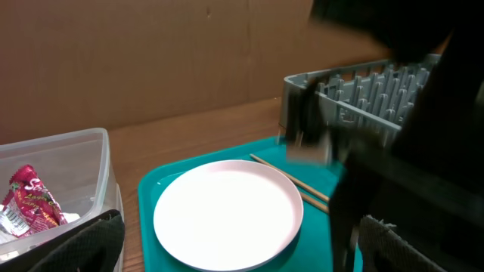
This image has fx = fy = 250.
[request] The gripper needs to line up with the plate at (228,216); what side-to-side move does that take? Give it in centimeters.
[reply] The lateral move that lines the hand up with the plate is 1.9 centimetres to the left.
[request] how far r the fingers from the red wrapper
Give it in centimeters.
[reply] The gap from the gripper tips to the red wrapper is around 26.1 centimetres.
[request] How far must the jaws travel forward to reach the level of the plate? Give it in centimeters.
[reply] Ignoring sideways offset, the plate is ahead of the fingertips along the approach axis by 16.6 centimetres.
